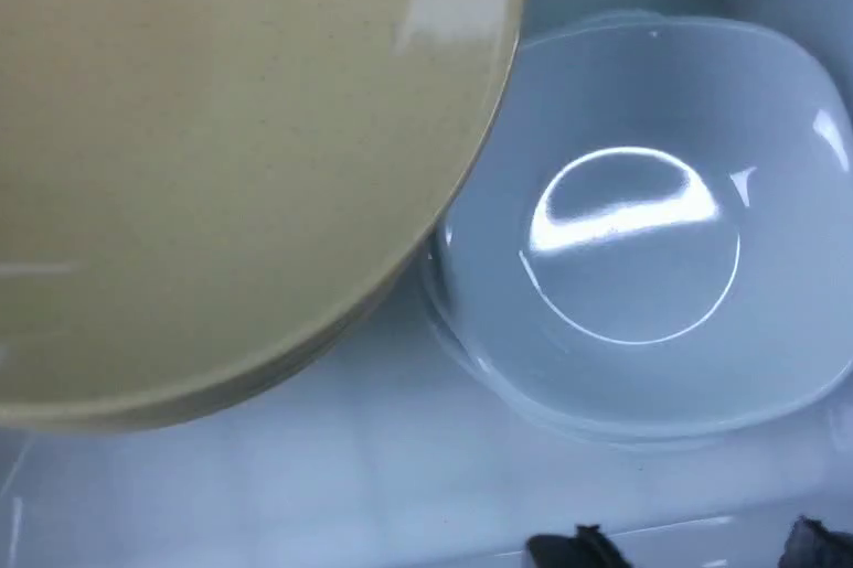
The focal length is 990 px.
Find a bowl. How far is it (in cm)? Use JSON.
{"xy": [653, 257], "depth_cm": 32.4}
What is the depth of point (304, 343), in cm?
22.5
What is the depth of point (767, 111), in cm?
30.7
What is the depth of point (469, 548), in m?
0.363
